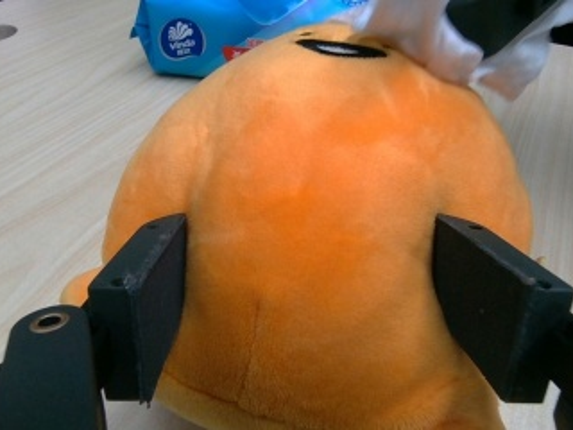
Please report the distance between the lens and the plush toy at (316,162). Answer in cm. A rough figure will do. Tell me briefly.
In this image, the depth of the plush toy at (316,162) is roughly 8 cm.

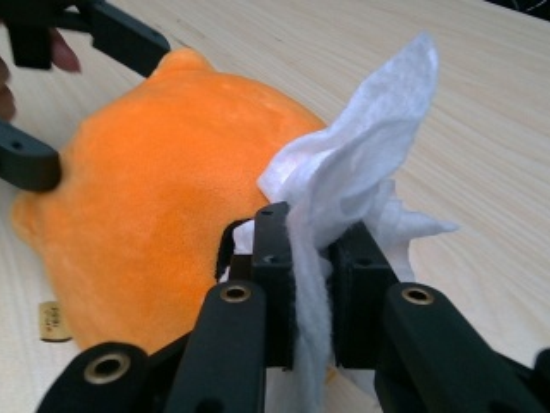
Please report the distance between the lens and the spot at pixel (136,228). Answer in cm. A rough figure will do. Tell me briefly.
In this image, the depth of the spot at pixel (136,228) is roughly 11 cm.

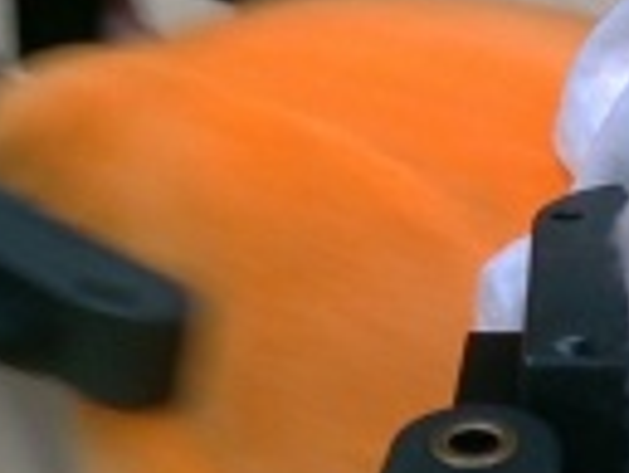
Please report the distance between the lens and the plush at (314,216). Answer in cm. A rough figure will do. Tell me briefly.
In this image, the depth of the plush at (314,216) is roughly 11 cm.

